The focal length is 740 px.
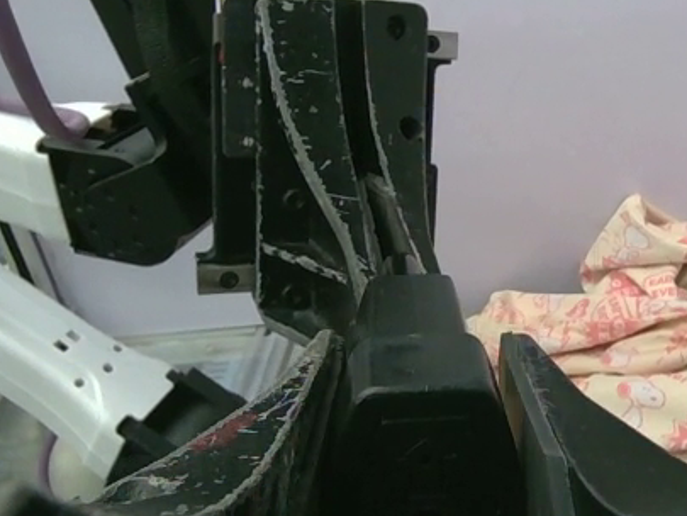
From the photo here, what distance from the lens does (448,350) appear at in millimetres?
113

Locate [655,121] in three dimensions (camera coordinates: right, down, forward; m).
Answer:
(0.291, -0.128, 0.648)

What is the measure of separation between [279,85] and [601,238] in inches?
21.90

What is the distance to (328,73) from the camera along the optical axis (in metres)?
0.214

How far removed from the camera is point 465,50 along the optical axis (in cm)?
64.3

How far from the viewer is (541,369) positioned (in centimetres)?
11.7

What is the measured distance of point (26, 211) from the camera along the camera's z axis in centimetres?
37.1

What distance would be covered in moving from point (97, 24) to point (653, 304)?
54.1cm

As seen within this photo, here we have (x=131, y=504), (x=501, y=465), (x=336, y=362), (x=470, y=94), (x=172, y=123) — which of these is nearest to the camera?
(x=131, y=504)

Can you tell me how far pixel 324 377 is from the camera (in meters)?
0.118

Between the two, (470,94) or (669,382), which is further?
(470,94)

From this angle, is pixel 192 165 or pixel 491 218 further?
pixel 491 218

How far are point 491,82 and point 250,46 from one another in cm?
47.0

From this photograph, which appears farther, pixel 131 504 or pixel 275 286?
pixel 275 286

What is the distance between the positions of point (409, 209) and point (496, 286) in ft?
1.876

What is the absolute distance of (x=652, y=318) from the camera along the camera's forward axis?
1.929ft

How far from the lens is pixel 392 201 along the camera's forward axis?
200 mm

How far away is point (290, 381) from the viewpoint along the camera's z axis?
0.117 meters

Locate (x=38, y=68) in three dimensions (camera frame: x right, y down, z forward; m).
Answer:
(-0.271, -0.172, 0.706)

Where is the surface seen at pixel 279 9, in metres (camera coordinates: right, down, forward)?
(-0.018, -0.071, 0.214)

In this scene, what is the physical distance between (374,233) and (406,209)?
0.014m

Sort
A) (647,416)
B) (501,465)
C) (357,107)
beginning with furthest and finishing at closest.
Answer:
(647,416) → (357,107) → (501,465)

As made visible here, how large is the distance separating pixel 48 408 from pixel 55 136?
193 millimetres
